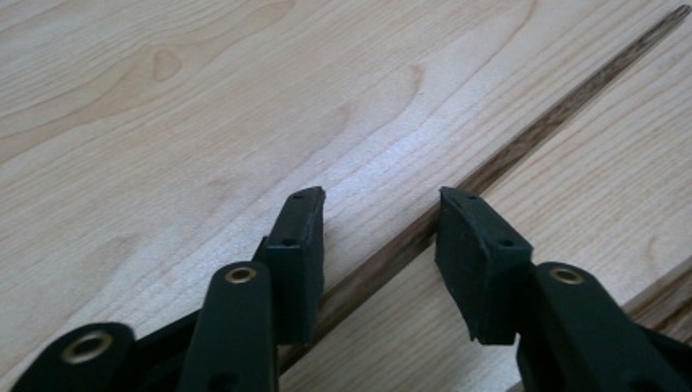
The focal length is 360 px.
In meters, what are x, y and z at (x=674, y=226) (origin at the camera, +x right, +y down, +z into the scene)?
(0.105, 0.010, 0.113)

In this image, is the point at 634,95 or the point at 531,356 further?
the point at 634,95

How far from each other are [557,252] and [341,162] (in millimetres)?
74

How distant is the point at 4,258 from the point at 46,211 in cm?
1.8

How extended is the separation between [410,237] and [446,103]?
53 millimetres

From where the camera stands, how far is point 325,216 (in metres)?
0.115

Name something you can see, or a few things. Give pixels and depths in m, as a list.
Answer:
- single chopstick [521,147]: 0.123 m

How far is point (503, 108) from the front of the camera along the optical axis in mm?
129

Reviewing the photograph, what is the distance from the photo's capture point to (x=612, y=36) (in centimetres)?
14.1

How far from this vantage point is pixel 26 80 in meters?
0.134

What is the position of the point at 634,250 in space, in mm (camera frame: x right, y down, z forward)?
(90, 17, 110)

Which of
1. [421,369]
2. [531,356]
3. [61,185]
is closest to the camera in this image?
[531,356]

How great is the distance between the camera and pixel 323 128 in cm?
12.6

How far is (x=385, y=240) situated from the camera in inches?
4.40

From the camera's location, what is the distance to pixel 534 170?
120mm

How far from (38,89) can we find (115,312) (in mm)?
94

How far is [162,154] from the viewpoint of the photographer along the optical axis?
12.3cm

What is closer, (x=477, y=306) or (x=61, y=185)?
(x=477, y=306)
